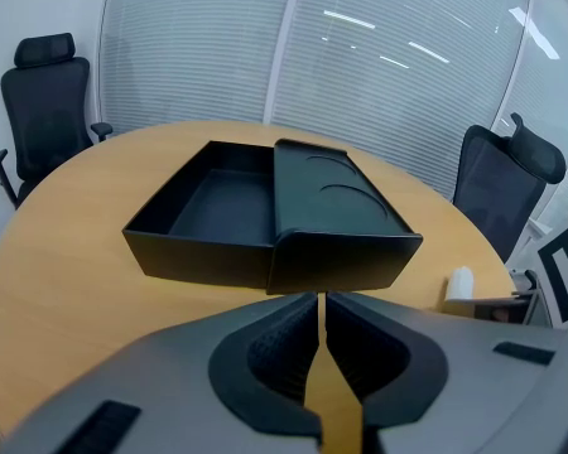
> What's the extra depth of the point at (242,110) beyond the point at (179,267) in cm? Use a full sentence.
The distance from the camera to the point at (242,110) minus the distance to the point at (179,267) comes out to 57.0 centimetres.
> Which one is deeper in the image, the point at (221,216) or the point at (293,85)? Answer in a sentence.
Between the point at (293,85) and the point at (221,216), the greater distance from the camera belongs to the point at (293,85).
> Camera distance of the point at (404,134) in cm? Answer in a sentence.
Relative to the camera, the point at (404,134) sits at a depth of 67.1 centimetres.
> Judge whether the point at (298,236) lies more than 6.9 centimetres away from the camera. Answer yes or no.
Yes
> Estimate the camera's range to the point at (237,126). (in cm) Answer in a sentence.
The point at (237,126) lies at roughly 61.9 centimetres from the camera.
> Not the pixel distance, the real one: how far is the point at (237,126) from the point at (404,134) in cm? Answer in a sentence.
In the real scene, the point at (237,126) and the point at (404,134) are separated by 70.3 centimetres, point to point.
